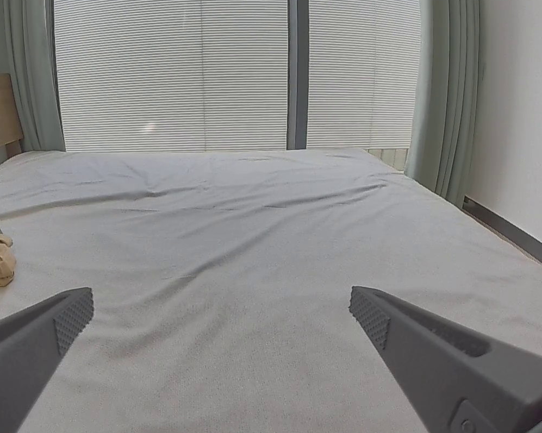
> Depth reading at the surface at (88,58) in centimetres? Round it.
118
> Depth reading at the surface at (86,250) in centimetres? Round it.
59
> Depth reading at the surface at (185,176) in centimetres? Round it.
106
> Depth reading at the surface at (236,161) in centimetres? Round it.
126
